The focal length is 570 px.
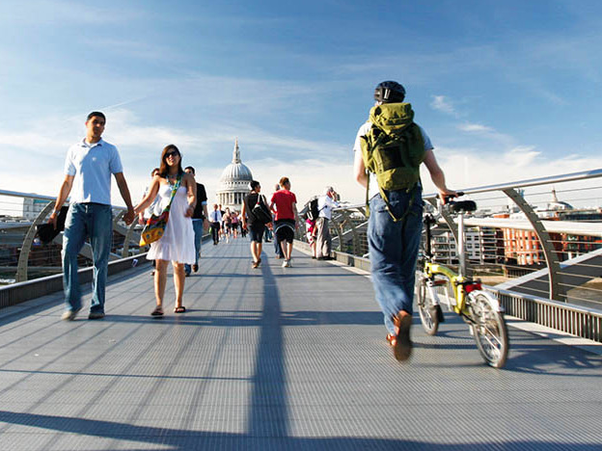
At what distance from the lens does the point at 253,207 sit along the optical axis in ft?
35.0

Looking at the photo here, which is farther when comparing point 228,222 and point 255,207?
point 228,222

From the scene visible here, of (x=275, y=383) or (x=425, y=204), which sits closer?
(x=275, y=383)

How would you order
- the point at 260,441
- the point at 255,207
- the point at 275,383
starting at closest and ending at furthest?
1. the point at 260,441
2. the point at 275,383
3. the point at 255,207

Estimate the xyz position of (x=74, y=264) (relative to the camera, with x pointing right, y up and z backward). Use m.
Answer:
(-1.83, -0.32, -4.44)

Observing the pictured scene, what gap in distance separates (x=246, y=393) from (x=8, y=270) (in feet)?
12.4

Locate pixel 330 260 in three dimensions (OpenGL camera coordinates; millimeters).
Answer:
(553, -713, -12334)

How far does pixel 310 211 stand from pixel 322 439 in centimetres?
1063

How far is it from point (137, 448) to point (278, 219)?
8270 millimetres

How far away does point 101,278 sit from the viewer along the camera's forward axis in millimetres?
4635

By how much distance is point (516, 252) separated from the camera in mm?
5133

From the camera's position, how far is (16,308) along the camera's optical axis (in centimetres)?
487

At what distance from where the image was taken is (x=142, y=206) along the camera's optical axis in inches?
194

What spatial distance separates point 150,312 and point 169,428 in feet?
9.44

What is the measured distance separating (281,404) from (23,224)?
4.14 metres

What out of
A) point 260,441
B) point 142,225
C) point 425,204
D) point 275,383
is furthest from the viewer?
point 142,225

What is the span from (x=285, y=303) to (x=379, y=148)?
2.62 m

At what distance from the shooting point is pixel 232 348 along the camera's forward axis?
359cm

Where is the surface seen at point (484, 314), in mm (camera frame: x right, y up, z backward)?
(1002, -485, -3450)

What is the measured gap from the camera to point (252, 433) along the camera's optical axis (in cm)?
217

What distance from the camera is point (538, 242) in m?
4.67

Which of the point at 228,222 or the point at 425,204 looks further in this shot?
the point at 228,222

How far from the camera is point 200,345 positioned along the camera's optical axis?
3.67 m
